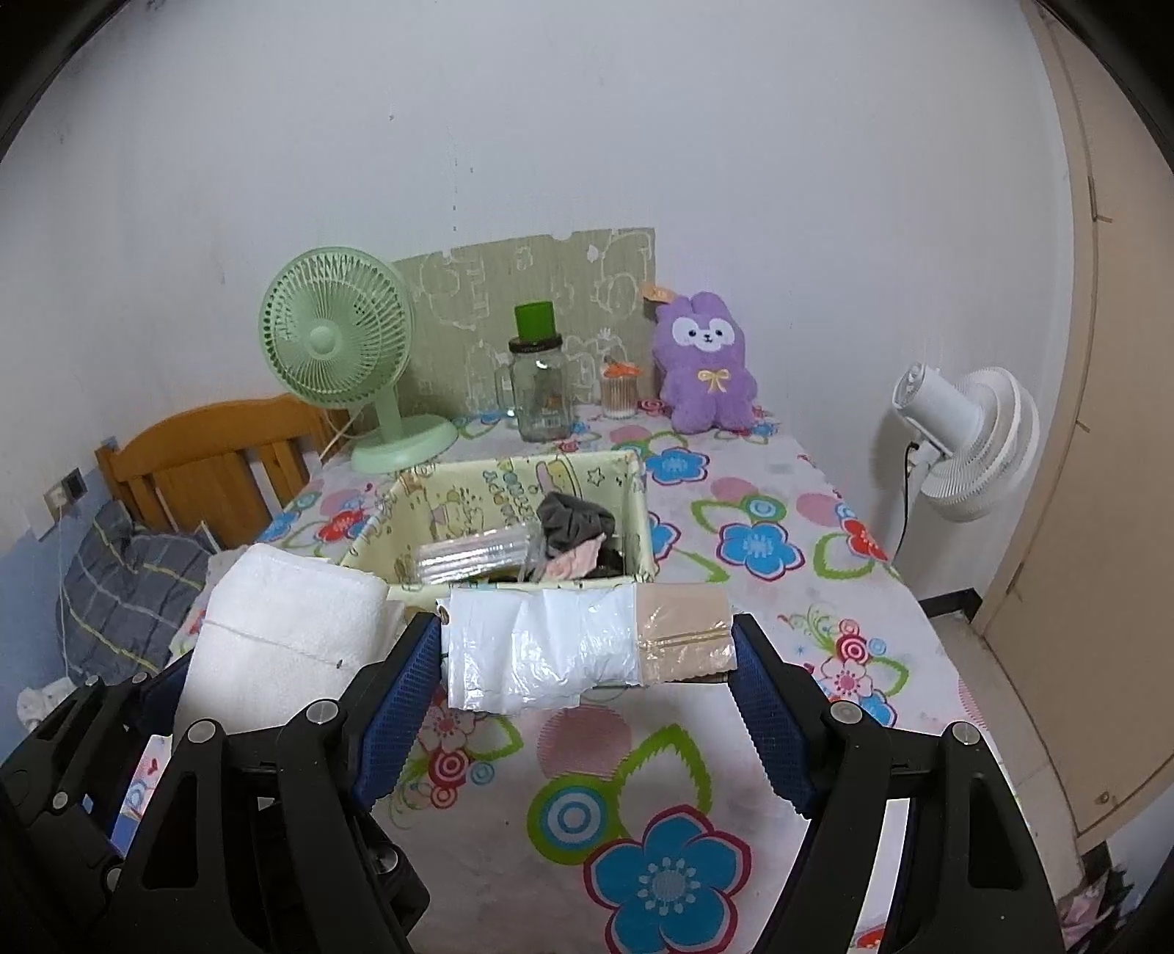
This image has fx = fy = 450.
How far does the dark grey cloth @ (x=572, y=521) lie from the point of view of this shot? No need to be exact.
33 centimetres
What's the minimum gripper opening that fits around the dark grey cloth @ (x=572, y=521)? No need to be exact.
5 centimetres
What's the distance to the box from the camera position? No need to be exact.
38 centimetres
